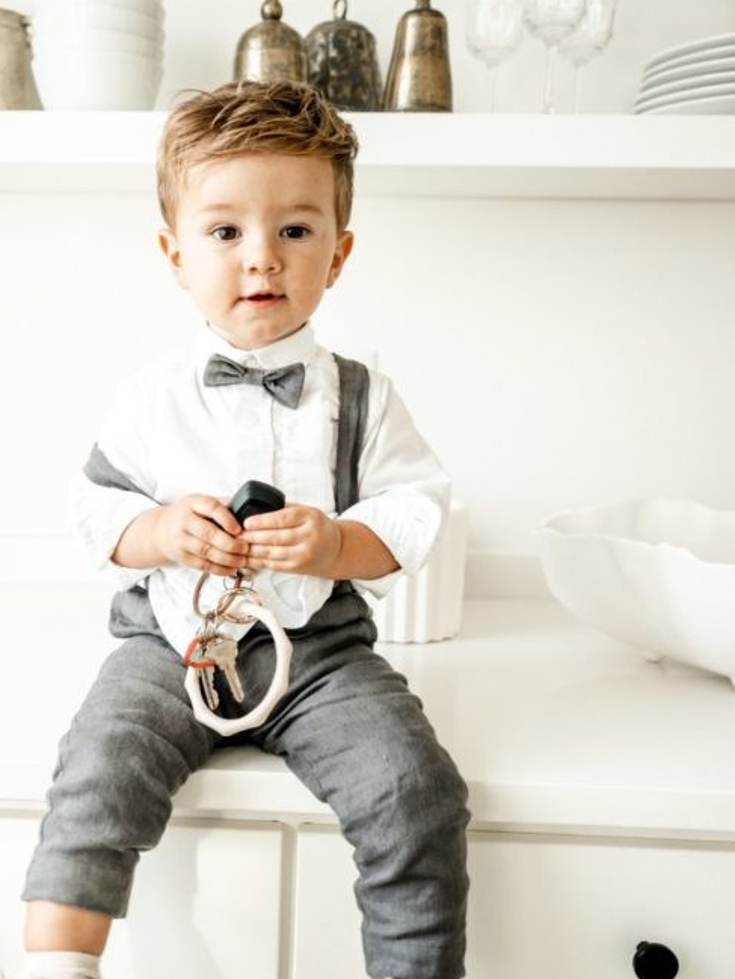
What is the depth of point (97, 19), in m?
1.085
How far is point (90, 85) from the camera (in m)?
1.097
